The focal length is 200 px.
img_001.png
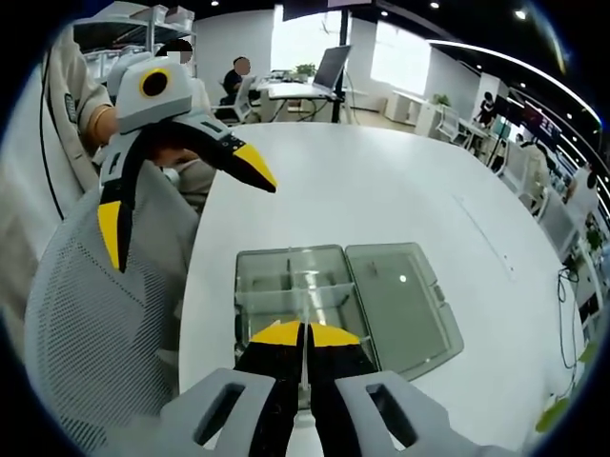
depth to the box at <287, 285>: 9.2 inches
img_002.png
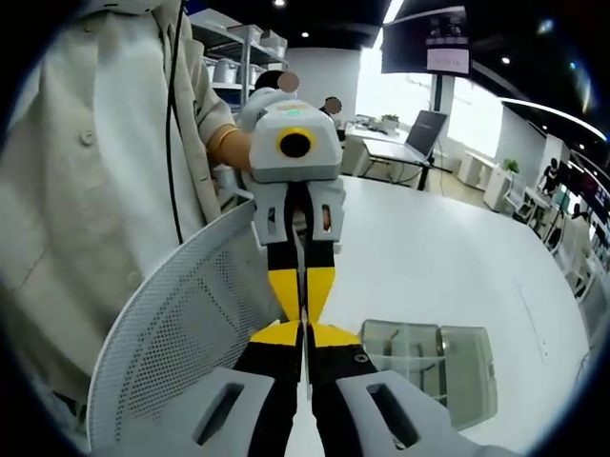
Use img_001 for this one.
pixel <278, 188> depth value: 14.5 inches
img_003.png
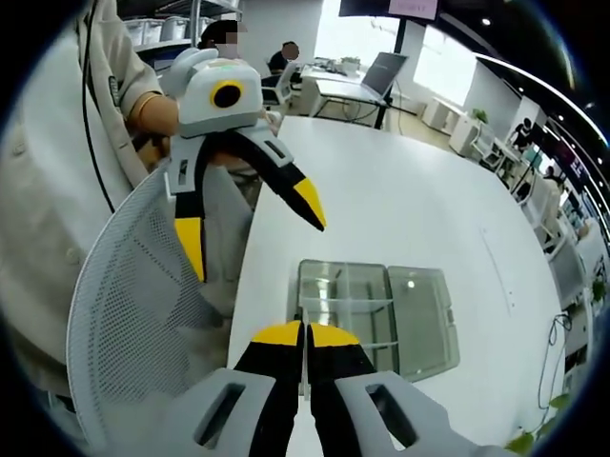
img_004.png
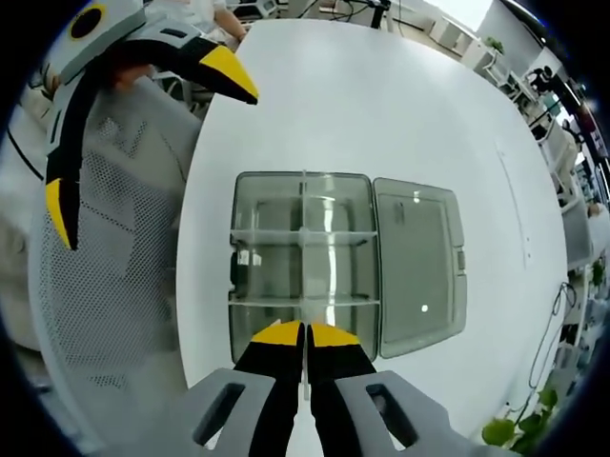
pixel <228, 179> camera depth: 8.2 inches
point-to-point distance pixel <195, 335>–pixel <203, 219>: 4.9 inches
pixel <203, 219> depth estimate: 7.7 inches
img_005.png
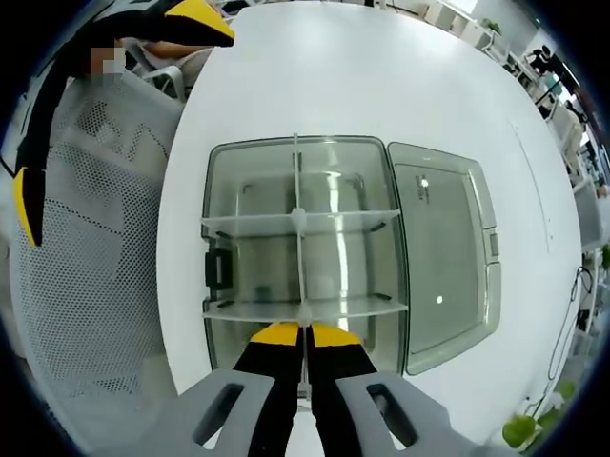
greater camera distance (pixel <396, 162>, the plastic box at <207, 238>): pixel <396, 162>
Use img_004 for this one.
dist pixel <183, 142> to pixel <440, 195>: 12.7 inches
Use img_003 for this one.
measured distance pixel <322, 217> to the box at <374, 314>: 6.5 inches
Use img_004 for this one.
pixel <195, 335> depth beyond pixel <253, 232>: 1.0 inches
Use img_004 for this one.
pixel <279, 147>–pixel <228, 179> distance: 2.8 inches
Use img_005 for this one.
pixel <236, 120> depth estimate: 6.9 inches
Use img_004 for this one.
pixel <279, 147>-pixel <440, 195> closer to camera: pixel <440, 195>
